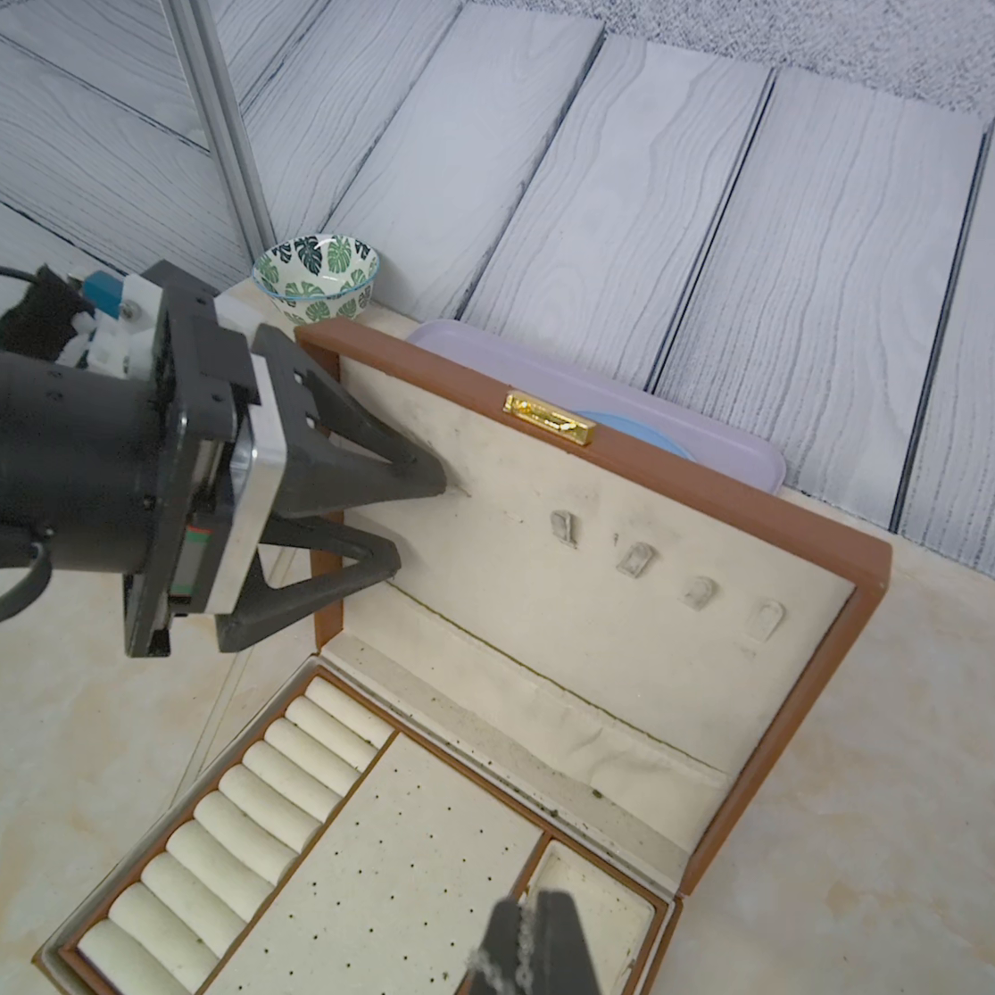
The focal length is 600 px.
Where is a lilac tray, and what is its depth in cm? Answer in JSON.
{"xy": [734, 452], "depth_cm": 50.5}
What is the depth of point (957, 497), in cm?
44.5
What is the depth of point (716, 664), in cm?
22.8
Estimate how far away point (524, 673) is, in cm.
28.2
